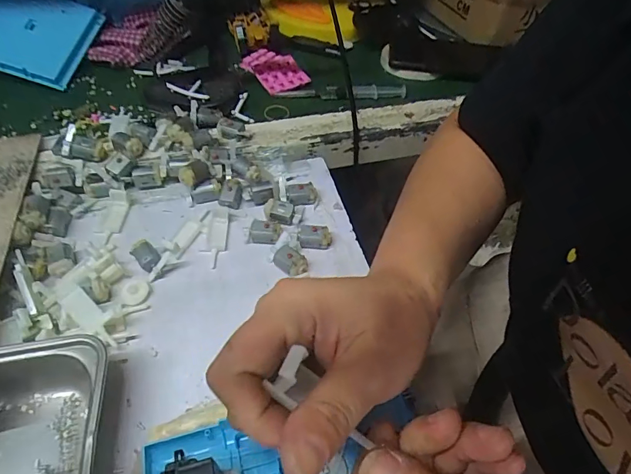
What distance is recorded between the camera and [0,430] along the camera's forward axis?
0.28 meters

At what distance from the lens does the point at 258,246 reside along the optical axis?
0.39m

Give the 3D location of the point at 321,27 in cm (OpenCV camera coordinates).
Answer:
(0.8, -31.0, 63.4)

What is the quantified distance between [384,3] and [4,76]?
52.2 cm

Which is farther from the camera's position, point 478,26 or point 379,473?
point 478,26

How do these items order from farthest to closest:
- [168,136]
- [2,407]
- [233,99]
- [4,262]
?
[233,99], [168,136], [4,262], [2,407]

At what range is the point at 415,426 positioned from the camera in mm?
185

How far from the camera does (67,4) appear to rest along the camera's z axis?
56.0 centimetres

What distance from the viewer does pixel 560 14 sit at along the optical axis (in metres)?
0.32

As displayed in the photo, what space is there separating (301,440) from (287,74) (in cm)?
49.7

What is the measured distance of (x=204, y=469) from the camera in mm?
214

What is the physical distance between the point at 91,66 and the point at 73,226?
10.64 inches

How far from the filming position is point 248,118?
0.50 meters

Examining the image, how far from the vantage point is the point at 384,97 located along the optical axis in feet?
1.77

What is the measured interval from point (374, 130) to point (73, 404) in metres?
0.38

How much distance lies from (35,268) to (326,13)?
0.53 m

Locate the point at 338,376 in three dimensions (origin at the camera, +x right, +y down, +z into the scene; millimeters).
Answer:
(9, 55, 169)

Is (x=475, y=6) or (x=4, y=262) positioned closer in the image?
(x=4, y=262)

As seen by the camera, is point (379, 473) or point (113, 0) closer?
point (379, 473)

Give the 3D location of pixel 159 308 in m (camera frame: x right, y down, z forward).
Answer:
(-0.127, 0.058, 0.347)

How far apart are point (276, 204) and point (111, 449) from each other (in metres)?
0.23

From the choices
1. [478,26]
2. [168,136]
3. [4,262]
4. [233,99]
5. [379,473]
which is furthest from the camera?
[478,26]

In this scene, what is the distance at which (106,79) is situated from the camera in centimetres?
55.1
